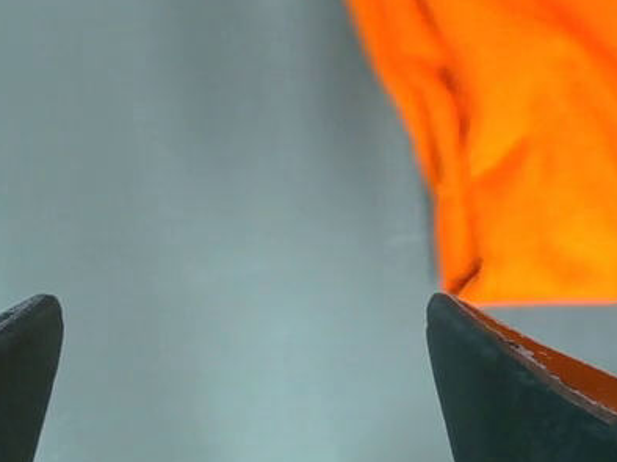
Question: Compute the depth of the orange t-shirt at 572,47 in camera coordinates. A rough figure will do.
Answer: Depth: 8 inches.

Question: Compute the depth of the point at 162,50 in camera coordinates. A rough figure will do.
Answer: Depth: 8 inches.

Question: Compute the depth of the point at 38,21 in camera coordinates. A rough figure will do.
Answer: Depth: 8 inches.

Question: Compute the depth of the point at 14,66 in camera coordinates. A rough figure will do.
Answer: Depth: 8 inches.

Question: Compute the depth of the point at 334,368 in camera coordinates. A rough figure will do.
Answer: Depth: 10 inches.

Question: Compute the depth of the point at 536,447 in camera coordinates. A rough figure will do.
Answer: Depth: 4 inches.

